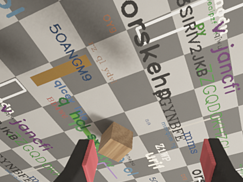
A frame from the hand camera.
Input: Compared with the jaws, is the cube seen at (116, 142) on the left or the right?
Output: From what I can see, left.
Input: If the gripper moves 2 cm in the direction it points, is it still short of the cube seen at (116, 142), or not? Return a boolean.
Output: true
